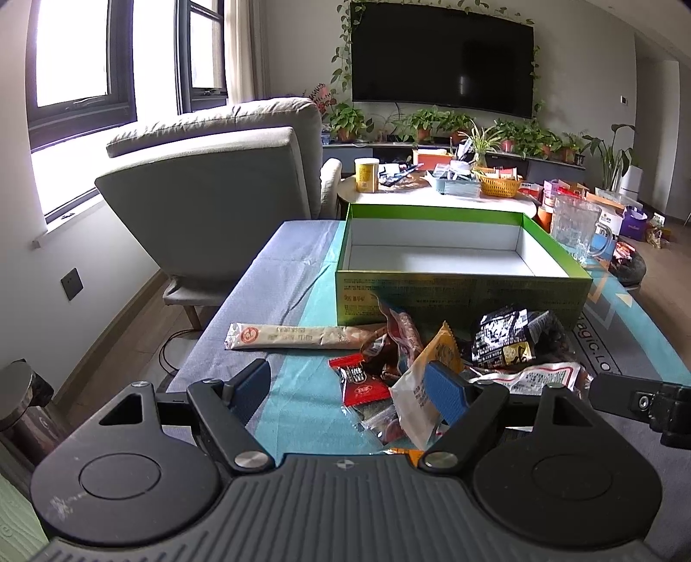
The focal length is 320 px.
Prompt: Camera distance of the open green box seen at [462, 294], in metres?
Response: Maybe 0.290 metres.

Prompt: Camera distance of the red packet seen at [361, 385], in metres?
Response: Maybe 0.247 metres.

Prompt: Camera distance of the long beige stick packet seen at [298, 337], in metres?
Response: Maybe 0.303 metres.

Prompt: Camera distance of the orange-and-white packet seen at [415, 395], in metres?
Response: Maybe 0.190 metres.

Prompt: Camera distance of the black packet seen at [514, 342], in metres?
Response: Maybe 0.238 metres.

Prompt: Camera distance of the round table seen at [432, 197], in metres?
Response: Maybe 1.050 metres.

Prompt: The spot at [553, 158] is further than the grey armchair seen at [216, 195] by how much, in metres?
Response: It's 1.559 metres deeper.

